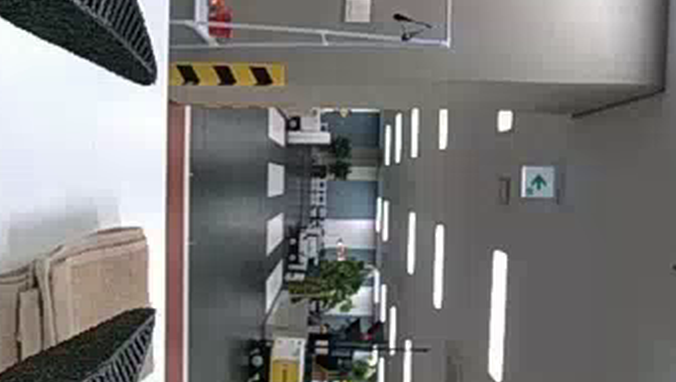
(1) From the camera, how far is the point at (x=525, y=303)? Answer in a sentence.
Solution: The point at (x=525, y=303) lies at roughly 3.66m from the camera.
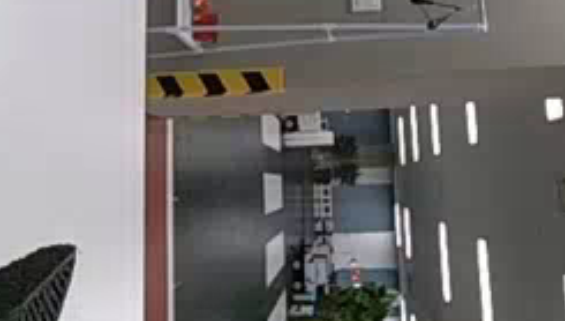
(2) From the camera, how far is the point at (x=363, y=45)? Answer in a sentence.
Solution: The point at (x=363, y=45) lies at roughly 2.04m from the camera.
